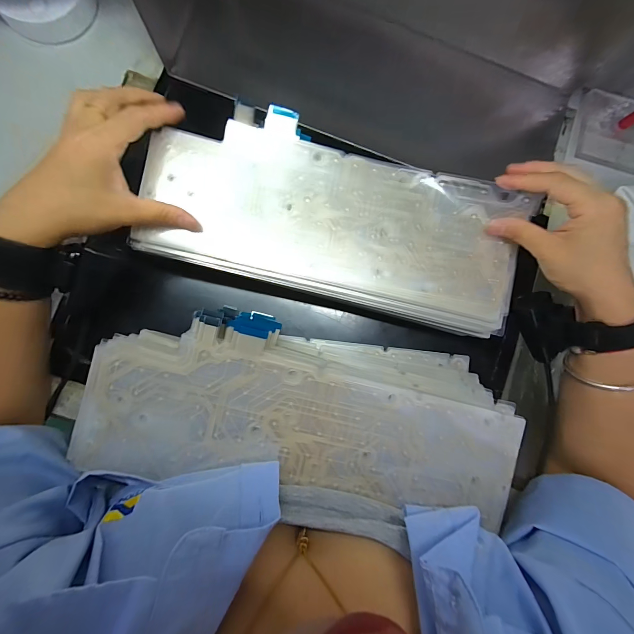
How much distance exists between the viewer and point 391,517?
0.811 feet

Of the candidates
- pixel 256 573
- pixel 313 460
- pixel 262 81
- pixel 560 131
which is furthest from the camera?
pixel 262 81

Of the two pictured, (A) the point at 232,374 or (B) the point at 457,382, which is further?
(B) the point at 457,382

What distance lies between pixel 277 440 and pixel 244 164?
24.4cm

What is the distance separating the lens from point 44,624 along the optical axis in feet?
0.415

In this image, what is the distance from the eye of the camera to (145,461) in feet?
0.790

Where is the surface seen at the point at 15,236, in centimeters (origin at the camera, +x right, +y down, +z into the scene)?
(-21.6, -5.8, 21.9)

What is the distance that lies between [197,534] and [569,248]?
338mm

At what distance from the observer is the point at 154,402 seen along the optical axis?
0.793 ft

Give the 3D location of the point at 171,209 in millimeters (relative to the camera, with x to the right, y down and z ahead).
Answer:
(-122, -91, 257)

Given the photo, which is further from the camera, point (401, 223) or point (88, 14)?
point (88, 14)

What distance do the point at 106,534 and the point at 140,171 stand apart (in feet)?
0.907

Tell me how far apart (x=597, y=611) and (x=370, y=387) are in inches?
7.08

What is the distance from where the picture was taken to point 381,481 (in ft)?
0.843

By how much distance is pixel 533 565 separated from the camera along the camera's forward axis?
0.207 m

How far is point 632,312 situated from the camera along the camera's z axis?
10.00 inches

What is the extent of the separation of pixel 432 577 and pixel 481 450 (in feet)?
0.411

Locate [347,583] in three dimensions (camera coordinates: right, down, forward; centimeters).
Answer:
(2.0, 17.7, 20.2)

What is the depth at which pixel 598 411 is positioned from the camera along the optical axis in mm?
282

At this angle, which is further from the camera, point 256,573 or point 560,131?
point 560,131

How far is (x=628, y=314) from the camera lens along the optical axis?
0.832 ft

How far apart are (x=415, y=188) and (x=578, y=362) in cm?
22.9

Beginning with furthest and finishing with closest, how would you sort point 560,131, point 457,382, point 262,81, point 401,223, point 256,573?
point 262,81
point 560,131
point 457,382
point 401,223
point 256,573
